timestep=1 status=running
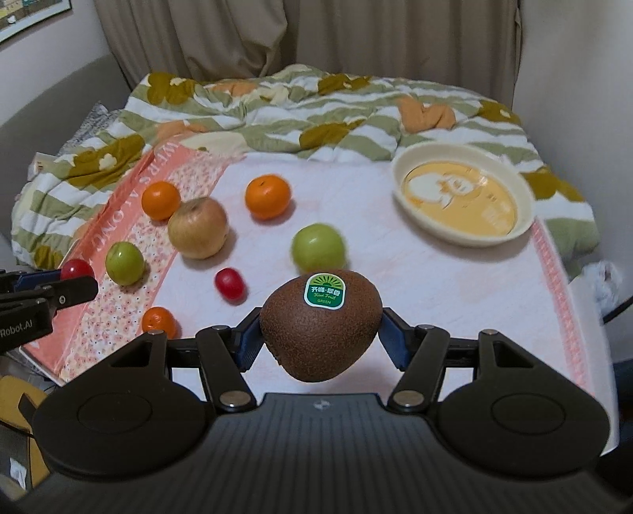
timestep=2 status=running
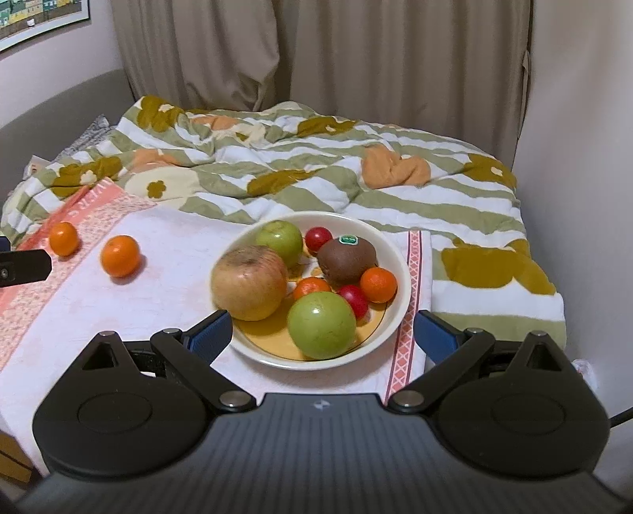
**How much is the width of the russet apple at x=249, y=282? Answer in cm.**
7.0

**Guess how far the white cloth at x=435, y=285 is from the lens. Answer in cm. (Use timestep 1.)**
28.6

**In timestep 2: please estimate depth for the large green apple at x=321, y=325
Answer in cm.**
22.0

